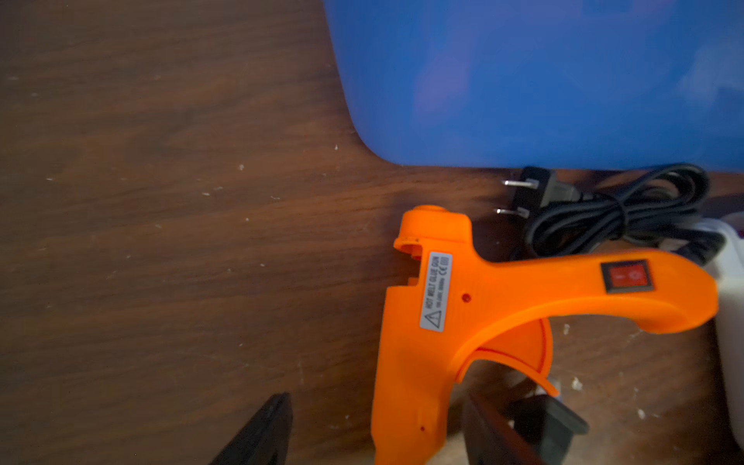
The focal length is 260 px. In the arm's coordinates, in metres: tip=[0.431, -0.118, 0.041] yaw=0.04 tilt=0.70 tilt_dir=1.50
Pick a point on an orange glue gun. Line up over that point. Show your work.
Orange glue gun: at (471, 312)
Spot straight below the gripper: (368, 382)
Error right in the image ≈ 0.035 m
Error up in the image ≈ 0.029 m
Image right, in the arm's axes = (cos(yaw), sin(yaw)) = (cos(0.04), sin(0.04)) = (0.999, 0.040)
Image up, in the arm's axes = (-sin(yaw), cos(yaw)) = (-0.040, 0.999)
Move = error right · image right + error up · image up = 0.035 · (0.999, 0.040) + 0.029 · (-0.040, 0.999) = (0.034, 0.030) m
New position = tip + move = (0.431, -0.118) + (0.034, 0.030) = (0.465, -0.088) m
Distance to move = √(0.034² + 0.030²) = 0.045 m
Lined up before moving (within 0.02 m)? 0.045 ≥ 0.02, so no
